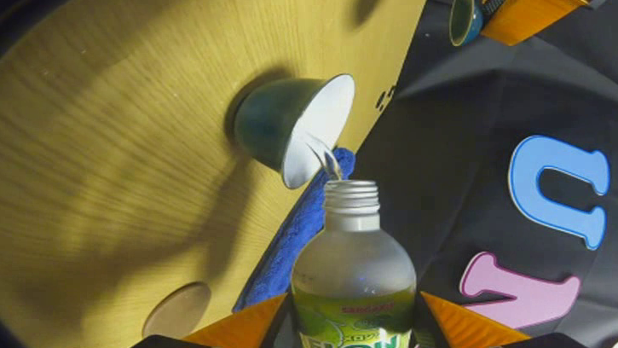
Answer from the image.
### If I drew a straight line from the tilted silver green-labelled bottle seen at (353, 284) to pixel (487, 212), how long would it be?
roughly 47.1 cm

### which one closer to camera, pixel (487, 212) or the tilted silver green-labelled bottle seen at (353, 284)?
the tilted silver green-labelled bottle seen at (353, 284)

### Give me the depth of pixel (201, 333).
roughly 8.5 cm

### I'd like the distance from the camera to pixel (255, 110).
roughly 12.9 cm

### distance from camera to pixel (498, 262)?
roughly 36.8 cm

